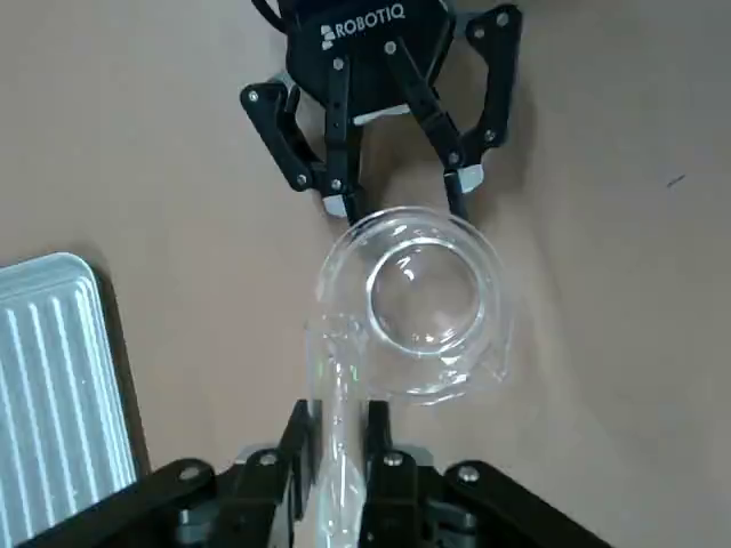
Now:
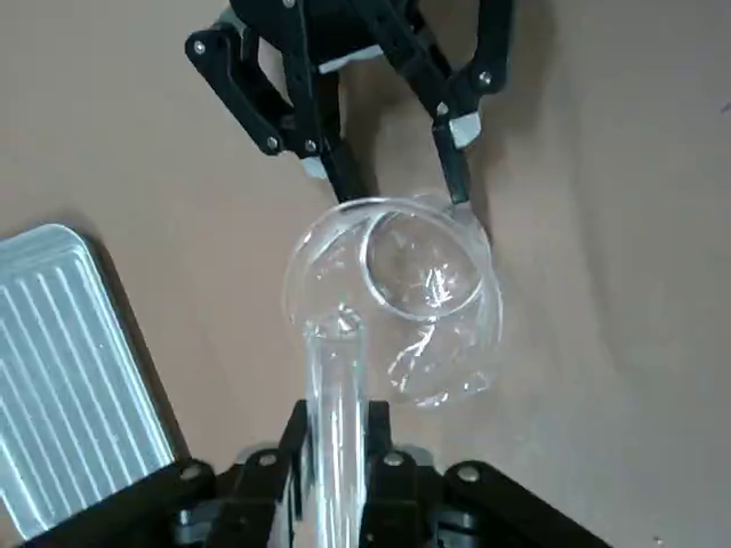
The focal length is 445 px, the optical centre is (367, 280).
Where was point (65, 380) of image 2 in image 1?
[31, 421]
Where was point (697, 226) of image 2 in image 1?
[657, 280]
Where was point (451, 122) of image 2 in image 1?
[460, 171]
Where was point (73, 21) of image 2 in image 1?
[126, 82]
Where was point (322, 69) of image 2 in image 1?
[356, 121]
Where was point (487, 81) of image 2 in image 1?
[491, 138]
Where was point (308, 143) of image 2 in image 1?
[335, 181]
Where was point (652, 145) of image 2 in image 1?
[616, 212]
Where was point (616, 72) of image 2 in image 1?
[584, 154]
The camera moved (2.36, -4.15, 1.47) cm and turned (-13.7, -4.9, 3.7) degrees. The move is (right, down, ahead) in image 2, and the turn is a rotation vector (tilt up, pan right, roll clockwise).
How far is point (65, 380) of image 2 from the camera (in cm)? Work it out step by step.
In image 1: (31, 421)
Lens distortion: small
Without the rotation = (31, 421) rotated by (13.7, 4.9, -3.7) degrees = (107, 323)
Disparity in y = 323 - 380 = -57 px
Pixels from centre = 323 - 280 = 43 px
Depth = (focal length * move down - pixels from centre * move ahead) / disparity = (445 * (-4.15) - 43 * 1.47) / (-57) = (-1846.75 - 63.21) / (-57) = -1909.96 / (-57) = 33.5 cm
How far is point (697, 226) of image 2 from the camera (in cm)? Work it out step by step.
In image 1: (657, 280)
Lens distortion: small
Without the rotation = (657, 280) rotated by (13.7, 4.9, -3.7) degrees = (722, 146)
Disparity in y = 146 - 226 = -80 px
Pixels from centre = 146 - 280 = -134 px
Depth = (focal length * move down - pixels from centre * move ahead) / disparity = (445 * (-4.15) - (-134) * 1.47) / (-80) = (-1846.75 - (-196.98)) / (-80) = -1649.77 / (-80) = 20.6 cm
